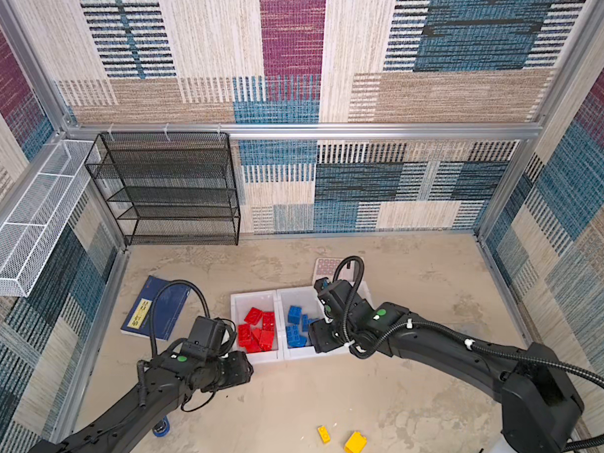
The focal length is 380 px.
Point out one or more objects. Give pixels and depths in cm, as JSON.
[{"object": "red lego in bin", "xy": [252, 316], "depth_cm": 100.9}, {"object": "yellow lego front brick", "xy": [354, 445], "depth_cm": 80.4}, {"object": "red lego low brick", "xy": [268, 325], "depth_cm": 99.6}, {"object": "small yellow lego", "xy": [324, 433], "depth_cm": 82.5}, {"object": "red lego eight-stud brick", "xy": [265, 340], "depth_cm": 95.2}, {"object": "black mesh shelf rack", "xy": [158, 187], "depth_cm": 111.7}]
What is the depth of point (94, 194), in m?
1.080
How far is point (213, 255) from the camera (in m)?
1.185
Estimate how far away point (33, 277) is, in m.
0.697
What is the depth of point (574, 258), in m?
0.872
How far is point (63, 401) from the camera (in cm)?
94.3
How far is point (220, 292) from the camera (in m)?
1.085
